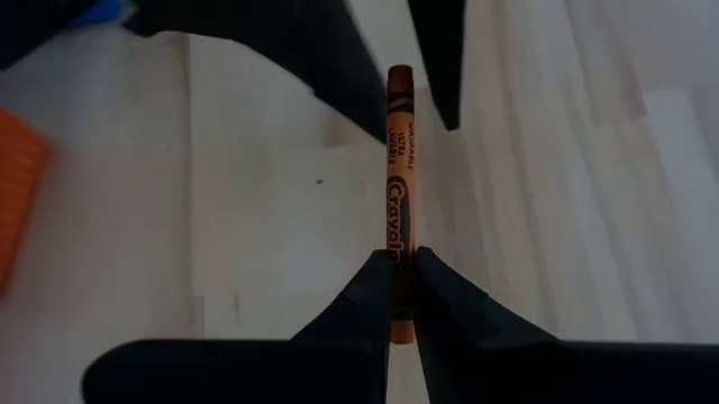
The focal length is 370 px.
The spot at pixel (196, 356) to the paper-wrapped orange crayon at (399, 191), how far?
A) 36mm
B) 8mm
C) 75mm
D) 17mm
C

Tell me which of the paper-wrapped orange crayon at (399, 191) and the spot at pixel (245, 294) is more distant from the lens.
A) the paper-wrapped orange crayon at (399, 191)
B) the spot at pixel (245, 294)
B

In three-dimensional space, how far apart are the spot at pixel (245, 294) and the spot at pixel (380, 66)?
A) 214mm
B) 134mm
B

What's the camera depth reading for the spot at pixel (380, 66)?
A) 419mm
B) 194mm
C) 285mm
B

what's the real distance the spot at pixel (41, 262) to the spot at pixel (239, 271)
A) 102mm
B) 160mm
A

distance from the spot at pixel (9, 80) to the spot at pixel (528, 73)?
A) 1419mm
B) 830mm
C) 486mm
D) 284mm
D

So how far away from us is the spot at pixel (239, 271) in this picture?
A) 174mm
B) 250mm
A

